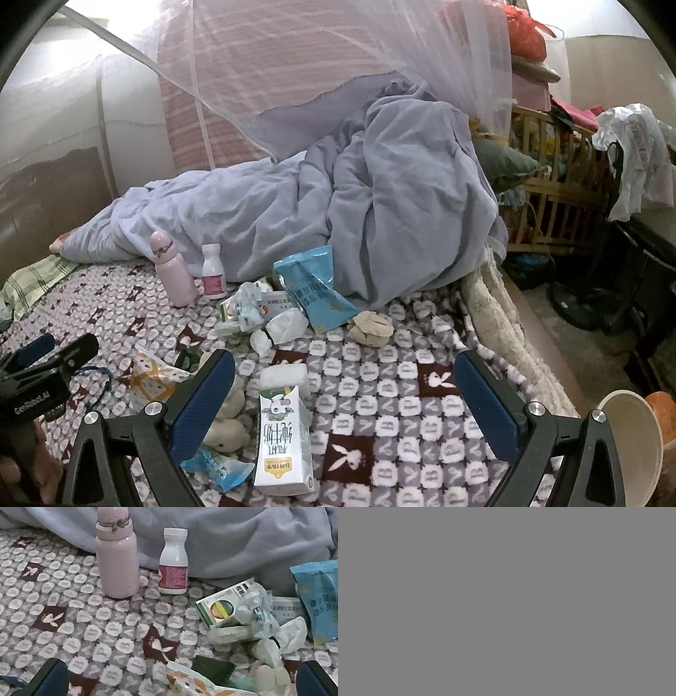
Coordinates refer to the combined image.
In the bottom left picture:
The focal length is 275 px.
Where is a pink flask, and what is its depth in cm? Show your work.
Position in the image: (116, 547)
Edges: (96, 549), (137, 546)
Size in the image = sqrt((137 - 96)^2 + (549 - 546)^2) = 41 px
Physical size ≈ 6.4 cm
Depth = focal length * physical size / size in the image = 275 * 6.4 / 41 = 42.9 cm
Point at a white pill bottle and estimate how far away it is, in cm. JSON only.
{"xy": [173, 561], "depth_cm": 44.2}
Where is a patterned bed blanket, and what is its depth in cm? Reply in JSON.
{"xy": [8, 619], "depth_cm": 38.4}
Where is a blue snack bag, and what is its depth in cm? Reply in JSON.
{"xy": [322, 596], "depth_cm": 35.1}
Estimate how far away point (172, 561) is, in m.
0.442
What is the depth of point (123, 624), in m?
0.401
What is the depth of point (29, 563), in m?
0.522
